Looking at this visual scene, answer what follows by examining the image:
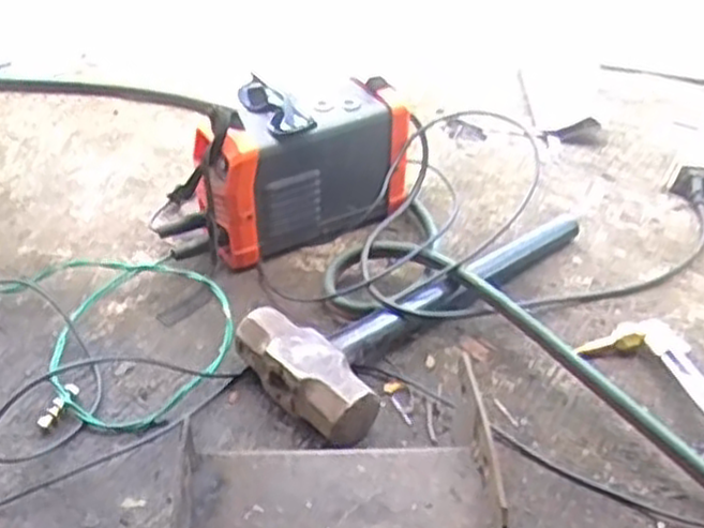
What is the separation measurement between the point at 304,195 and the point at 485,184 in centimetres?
27.1

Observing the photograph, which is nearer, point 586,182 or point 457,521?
point 457,521

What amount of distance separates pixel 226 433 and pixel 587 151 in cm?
67.1

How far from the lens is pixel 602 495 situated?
2.397 feet

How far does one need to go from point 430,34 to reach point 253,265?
62.2cm

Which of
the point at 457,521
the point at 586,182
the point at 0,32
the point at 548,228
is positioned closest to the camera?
the point at 457,521

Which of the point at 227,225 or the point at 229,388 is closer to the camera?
the point at 229,388

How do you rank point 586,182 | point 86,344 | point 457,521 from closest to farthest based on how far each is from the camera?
point 457,521 → point 86,344 → point 586,182

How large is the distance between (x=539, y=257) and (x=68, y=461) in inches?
22.01

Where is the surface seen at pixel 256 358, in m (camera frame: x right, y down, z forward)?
(-0.092, 0.091, 0.801)

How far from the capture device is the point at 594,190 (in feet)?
3.582

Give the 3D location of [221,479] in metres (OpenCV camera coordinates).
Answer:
(-0.101, 0.167, 0.638)

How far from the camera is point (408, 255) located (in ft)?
3.018

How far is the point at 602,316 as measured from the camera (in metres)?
0.908

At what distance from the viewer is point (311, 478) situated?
2.106 ft

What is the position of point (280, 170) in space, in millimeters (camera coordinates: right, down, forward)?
(-79, -102, 908)

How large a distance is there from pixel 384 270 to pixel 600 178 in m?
0.359

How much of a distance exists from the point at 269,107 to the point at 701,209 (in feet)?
1.782

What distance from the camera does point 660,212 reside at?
1.042 m

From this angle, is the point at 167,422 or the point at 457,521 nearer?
the point at 457,521

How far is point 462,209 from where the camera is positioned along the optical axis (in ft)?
3.460

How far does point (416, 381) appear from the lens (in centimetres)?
83.2

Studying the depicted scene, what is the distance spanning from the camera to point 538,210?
1.051m
